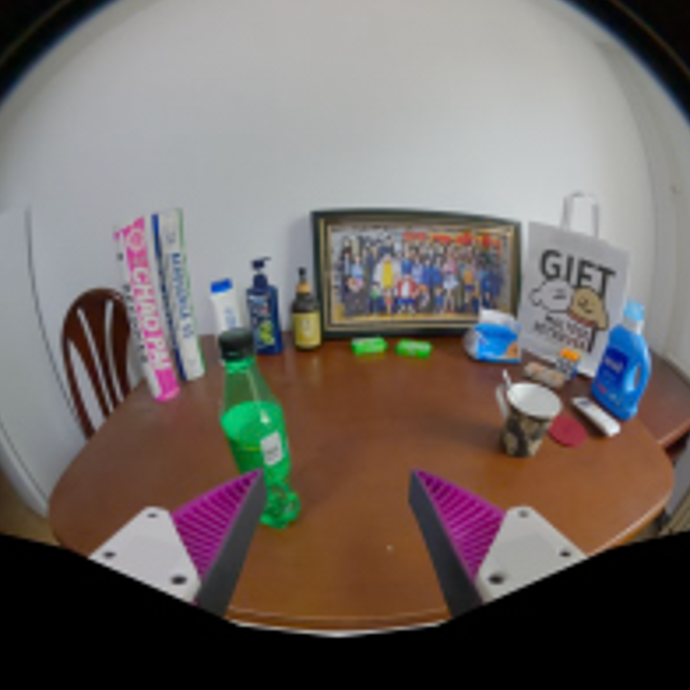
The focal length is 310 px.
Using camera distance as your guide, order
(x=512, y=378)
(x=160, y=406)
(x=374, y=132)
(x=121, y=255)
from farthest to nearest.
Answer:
(x=374, y=132), (x=512, y=378), (x=160, y=406), (x=121, y=255)

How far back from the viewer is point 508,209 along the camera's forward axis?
792 millimetres

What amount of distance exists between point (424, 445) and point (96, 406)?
1.04 m

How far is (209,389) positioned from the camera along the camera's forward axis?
0.63 meters

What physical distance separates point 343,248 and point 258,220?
0.26 m

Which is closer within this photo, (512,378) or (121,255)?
(121,255)

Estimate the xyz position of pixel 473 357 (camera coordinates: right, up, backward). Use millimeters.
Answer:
(322, -28, -726)

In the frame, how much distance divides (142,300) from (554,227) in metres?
0.94

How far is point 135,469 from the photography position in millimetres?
393

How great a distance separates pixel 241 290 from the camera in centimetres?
87.4

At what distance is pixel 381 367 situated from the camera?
2.302 ft

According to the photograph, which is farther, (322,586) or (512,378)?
(512,378)

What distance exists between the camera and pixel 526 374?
629mm

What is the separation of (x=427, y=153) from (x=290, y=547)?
0.95 m

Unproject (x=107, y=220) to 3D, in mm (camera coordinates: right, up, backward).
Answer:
(-798, 437, -733)

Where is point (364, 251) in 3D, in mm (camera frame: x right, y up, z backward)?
(52, 251, -800)

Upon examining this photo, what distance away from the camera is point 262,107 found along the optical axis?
25.85 inches

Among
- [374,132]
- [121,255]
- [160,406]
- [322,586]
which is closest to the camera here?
[322,586]

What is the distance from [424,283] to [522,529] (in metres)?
0.80

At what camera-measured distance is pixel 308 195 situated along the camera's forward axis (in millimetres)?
778

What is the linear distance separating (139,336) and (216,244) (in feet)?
1.34

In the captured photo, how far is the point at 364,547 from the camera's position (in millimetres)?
302

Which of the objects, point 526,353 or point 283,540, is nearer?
point 283,540
